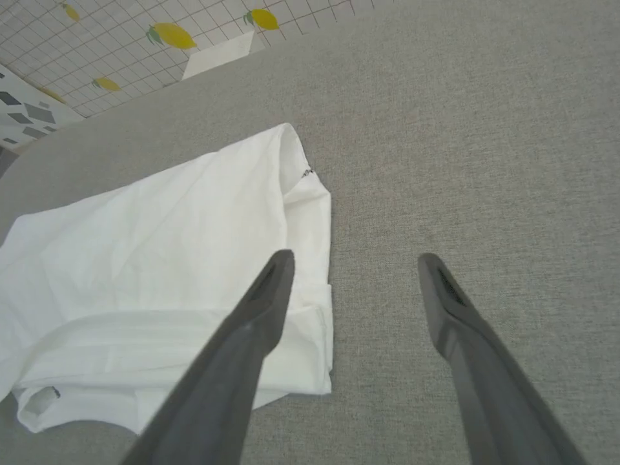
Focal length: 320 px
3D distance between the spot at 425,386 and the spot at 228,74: 371 mm.
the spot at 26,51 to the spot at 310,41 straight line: 1120 mm.
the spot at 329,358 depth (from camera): 178 mm.
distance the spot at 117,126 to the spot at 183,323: 334 mm.
